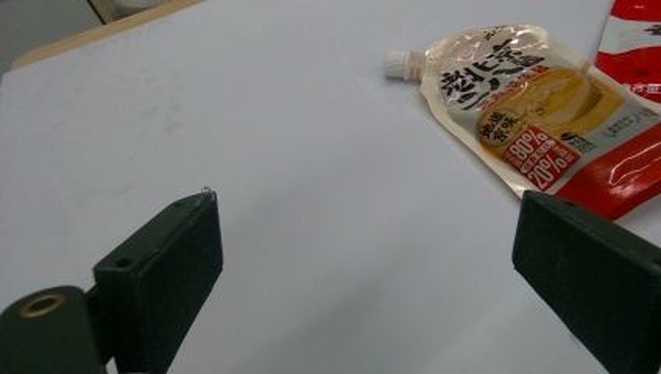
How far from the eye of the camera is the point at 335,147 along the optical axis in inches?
8.33

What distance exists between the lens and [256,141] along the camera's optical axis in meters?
0.22

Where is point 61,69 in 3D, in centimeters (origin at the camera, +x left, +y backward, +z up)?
(24.8, -30.9, 10.9)

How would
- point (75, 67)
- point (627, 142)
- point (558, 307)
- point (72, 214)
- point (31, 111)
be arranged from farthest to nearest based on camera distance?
point (75, 67)
point (31, 111)
point (72, 214)
point (627, 142)
point (558, 307)

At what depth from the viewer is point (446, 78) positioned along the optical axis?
0.23m

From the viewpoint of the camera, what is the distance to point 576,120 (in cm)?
17.0

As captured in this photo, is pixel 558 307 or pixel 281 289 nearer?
pixel 558 307

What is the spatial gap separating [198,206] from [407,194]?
12.5 centimetres

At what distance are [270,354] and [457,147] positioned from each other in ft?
0.49

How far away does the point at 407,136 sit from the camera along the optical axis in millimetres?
210

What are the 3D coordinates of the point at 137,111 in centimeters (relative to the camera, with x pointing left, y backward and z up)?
(14.8, -25.8, 5.8)

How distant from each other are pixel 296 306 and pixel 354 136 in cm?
11.0

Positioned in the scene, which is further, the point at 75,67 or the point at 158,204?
the point at 75,67

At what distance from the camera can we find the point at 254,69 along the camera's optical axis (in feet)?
0.90

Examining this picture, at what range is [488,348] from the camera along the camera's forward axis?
5.33 inches

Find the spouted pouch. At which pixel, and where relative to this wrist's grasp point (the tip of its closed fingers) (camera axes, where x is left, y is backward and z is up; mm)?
[529,109], offset (-100, -71, 50)

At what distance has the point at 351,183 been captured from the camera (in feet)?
0.64

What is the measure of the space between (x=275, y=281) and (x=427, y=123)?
0.13 meters
